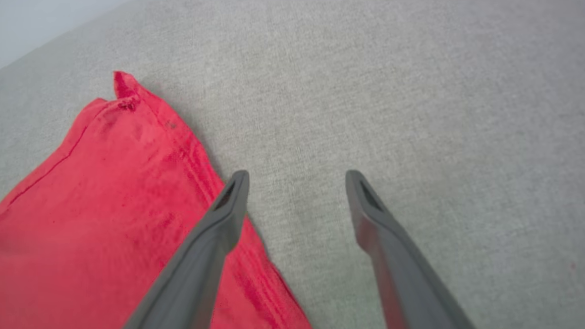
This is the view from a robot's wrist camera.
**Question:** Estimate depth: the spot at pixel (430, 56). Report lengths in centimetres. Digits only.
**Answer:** 17.3

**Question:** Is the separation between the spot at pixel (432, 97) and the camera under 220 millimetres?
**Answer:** yep

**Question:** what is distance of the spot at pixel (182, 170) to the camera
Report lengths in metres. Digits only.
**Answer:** 0.182

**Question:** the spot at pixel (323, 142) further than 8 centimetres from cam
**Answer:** yep

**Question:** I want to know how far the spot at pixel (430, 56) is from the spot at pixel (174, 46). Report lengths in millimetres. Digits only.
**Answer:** 230

